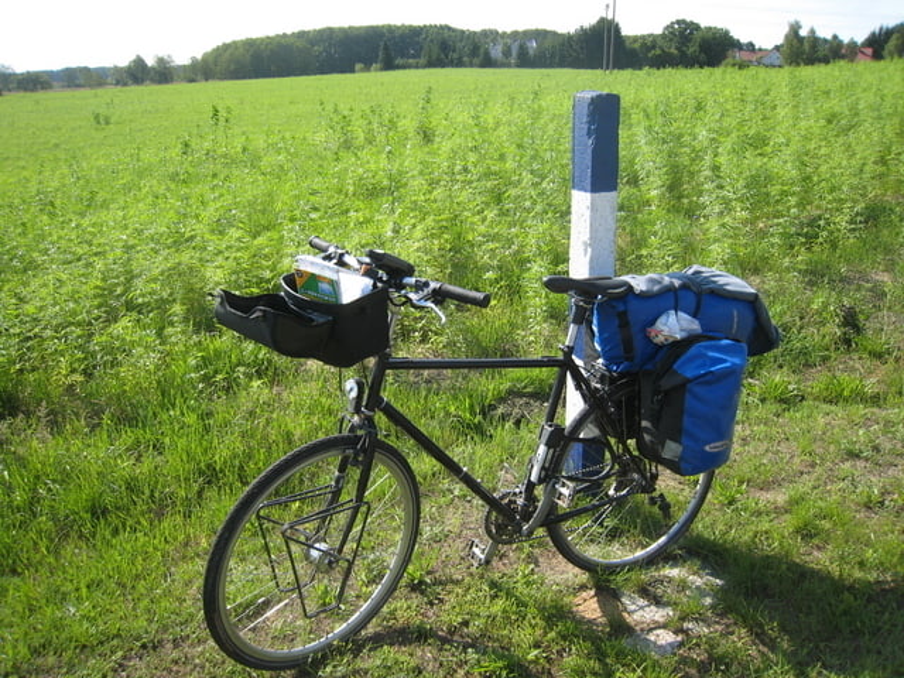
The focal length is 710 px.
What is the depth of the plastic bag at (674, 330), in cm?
274.2
